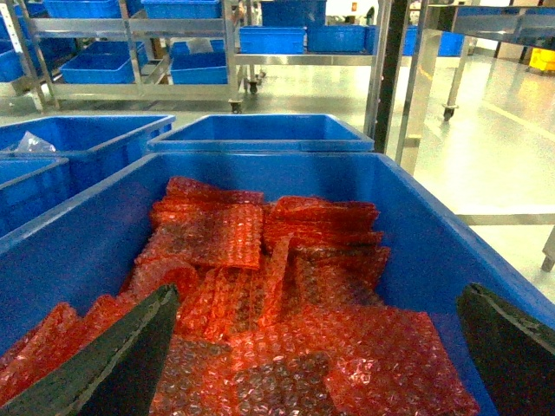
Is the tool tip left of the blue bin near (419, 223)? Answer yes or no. yes
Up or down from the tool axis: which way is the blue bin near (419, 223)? down
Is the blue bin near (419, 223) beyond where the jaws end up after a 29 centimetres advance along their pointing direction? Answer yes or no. no
